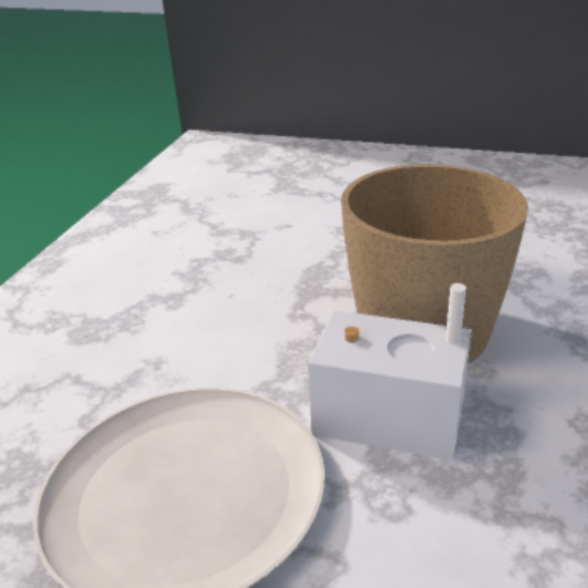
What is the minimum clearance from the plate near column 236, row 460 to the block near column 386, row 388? 0.5 centimetres.
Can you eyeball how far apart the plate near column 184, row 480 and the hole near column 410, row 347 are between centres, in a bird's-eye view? 14.9 centimetres.
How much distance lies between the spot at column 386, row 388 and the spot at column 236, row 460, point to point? 10.5 centimetres.
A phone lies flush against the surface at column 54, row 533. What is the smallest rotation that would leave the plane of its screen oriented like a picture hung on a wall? 67 deg.
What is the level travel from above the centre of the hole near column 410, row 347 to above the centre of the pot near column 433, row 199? 10.2 centimetres.
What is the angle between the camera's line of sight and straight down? 57 deg.
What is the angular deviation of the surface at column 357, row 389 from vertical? 0 deg.
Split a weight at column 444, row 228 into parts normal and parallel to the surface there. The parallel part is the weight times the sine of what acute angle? 83 deg.
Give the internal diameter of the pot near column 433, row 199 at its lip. 12.1 centimetres.
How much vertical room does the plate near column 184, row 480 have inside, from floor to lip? 1.0 centimetres.
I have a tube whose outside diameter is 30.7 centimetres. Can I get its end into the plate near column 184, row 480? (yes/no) No.
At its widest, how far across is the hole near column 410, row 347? 2.9 centimetres.
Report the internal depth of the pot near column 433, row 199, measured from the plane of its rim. 10.7 centimetres.
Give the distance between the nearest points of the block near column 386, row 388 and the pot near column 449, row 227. 1.3 centimetres.
